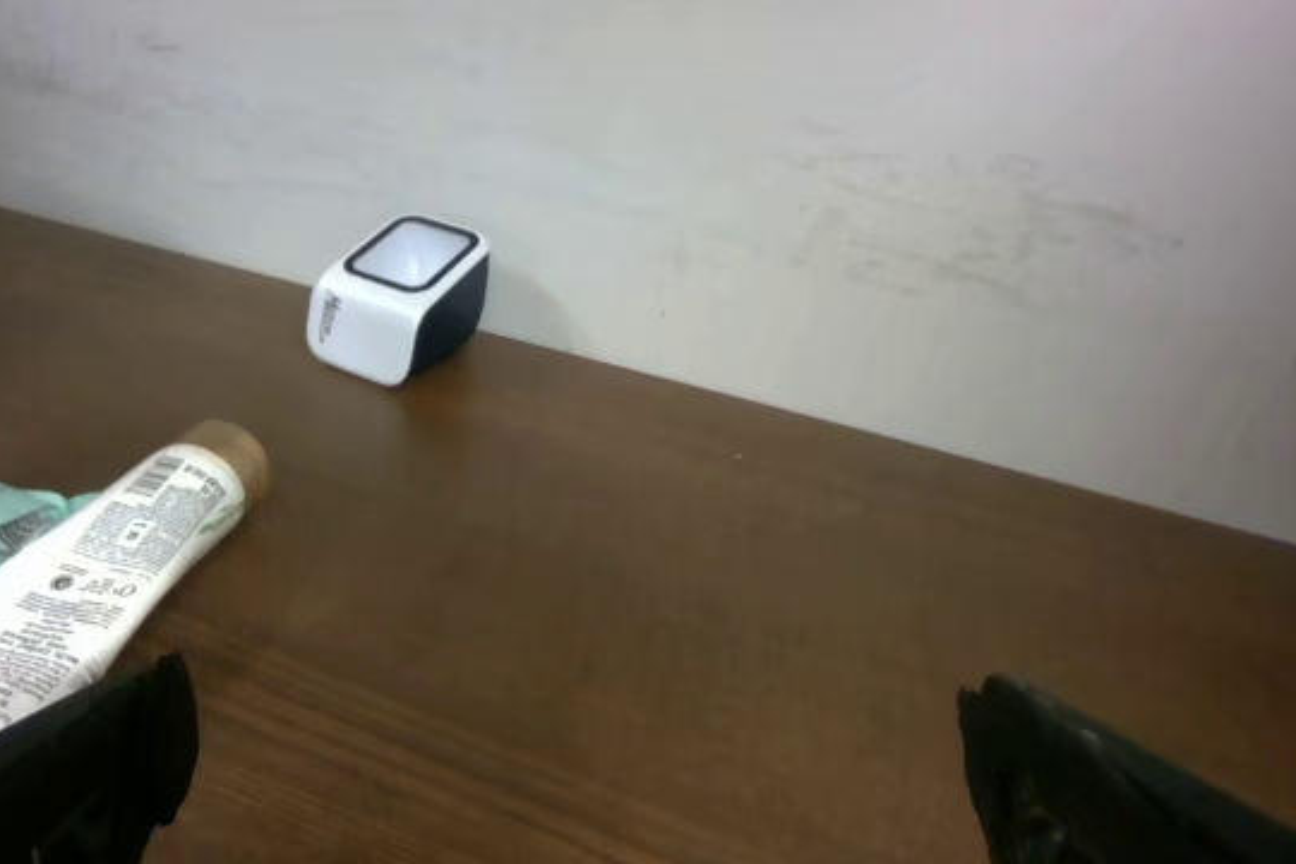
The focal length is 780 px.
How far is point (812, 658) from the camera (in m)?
0.375
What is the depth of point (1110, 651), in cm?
41.8
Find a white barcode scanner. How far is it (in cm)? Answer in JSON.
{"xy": [394, 310], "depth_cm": 52.5}
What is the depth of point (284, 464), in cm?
44.6
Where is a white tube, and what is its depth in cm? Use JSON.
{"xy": [27, 639], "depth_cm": 26.6}
